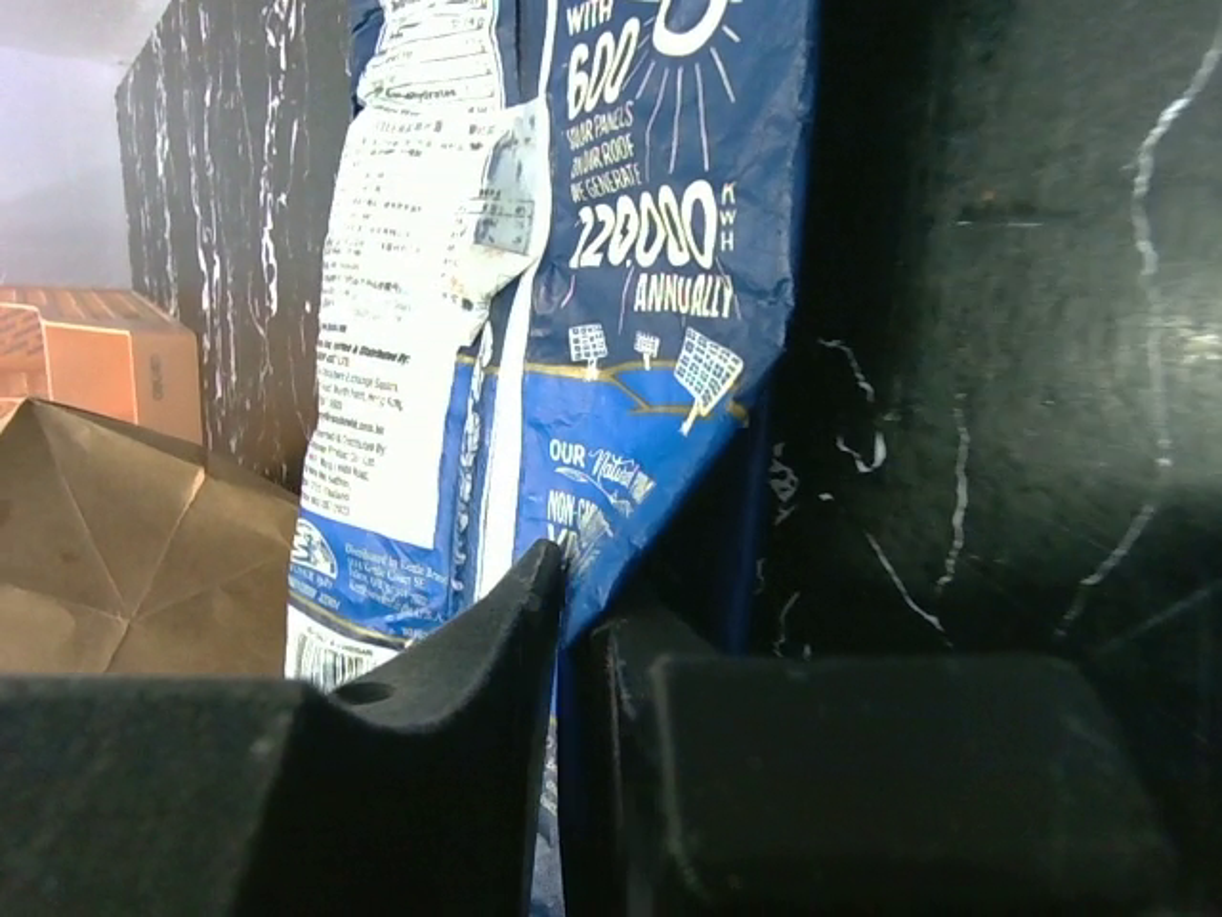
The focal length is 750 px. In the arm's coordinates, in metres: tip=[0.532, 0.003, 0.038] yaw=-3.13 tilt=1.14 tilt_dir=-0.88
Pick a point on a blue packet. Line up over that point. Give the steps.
Blue packet: pixel (590, 287)
Where the gripper would land: (645, 539)
Offset right in the picture ≈ 0.013 m, after correcting for the viewing angle (in raw pixels, the point is left of the landing spot)
Offset up in the picture ≈ 0.050 m
Picture right, in the arm's axes = (cos(yaw), sin(yaw)) = (cos(-3.13), sin(-3.13)) = (-1.000, -0.012)
Picture up, in the arm's axes = (-sin(yaw), cos(yaw)) = (0.012, -1.000)
Move = offset right * picture right + offset up * picture up = 0.013 * (-1.000, -0.012) + 0.050 * (0.012, -1.000) = (-0.012, -0.050) m
Target = tip + move = (0.532, 0.003) + (-0.012, -0.050) = (0.520, -0.047) m
Distance to move = sqrt((-0.012)^2 + (-0.050)^2) = 0.051 m
Lined up before moving (within 0.02 m)? 0.051 >= 0.02, so no
